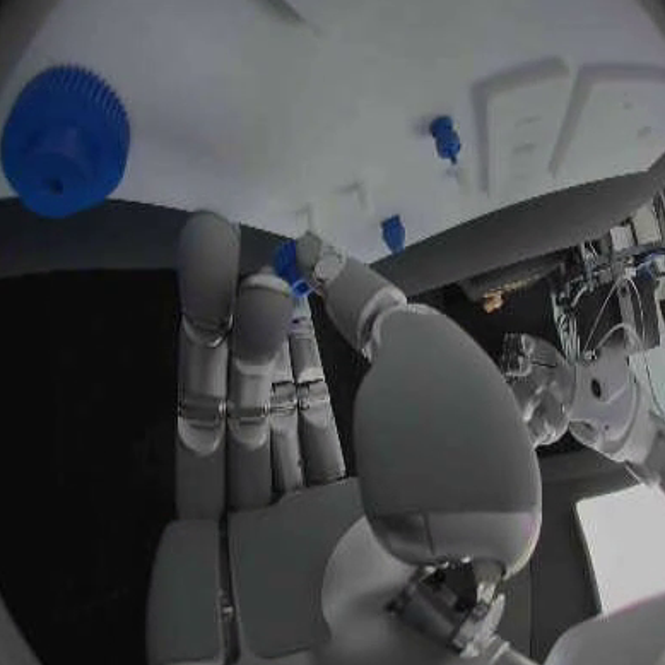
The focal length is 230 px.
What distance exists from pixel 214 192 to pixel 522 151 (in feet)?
0.661

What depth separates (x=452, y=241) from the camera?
0.303 metres

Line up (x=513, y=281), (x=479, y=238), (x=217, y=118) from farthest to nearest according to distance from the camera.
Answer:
(x=513, y=281) > (x=479, y=238) > (x=217, y=118)

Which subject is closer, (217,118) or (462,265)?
(217,118)

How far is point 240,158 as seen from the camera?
103mm

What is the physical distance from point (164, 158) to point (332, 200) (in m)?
0.111

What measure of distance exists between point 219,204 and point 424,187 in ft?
0.482

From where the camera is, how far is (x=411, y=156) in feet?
0.406

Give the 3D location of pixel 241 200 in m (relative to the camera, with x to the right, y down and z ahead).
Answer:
(-0.059, -0.069, 0.135)

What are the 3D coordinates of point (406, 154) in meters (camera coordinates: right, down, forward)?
(0.044, -0.088, 0.122)

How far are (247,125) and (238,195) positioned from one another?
0.159ft

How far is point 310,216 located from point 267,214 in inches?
1.28

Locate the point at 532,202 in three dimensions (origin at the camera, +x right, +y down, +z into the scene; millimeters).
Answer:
(234, -129, 194)

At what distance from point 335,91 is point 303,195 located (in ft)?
0.230

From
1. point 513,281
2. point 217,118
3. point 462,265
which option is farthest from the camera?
point 513,281

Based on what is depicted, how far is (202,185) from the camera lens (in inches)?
4.39

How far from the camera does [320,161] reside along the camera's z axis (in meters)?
0.120

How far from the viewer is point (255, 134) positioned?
0.302 ft

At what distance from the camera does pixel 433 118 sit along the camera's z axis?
0.314 ft

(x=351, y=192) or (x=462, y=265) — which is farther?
(x=462, y=265)

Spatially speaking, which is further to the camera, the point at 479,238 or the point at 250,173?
the point at 479,238

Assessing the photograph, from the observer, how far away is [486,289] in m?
1.211

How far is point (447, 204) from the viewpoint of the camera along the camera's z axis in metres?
0.184
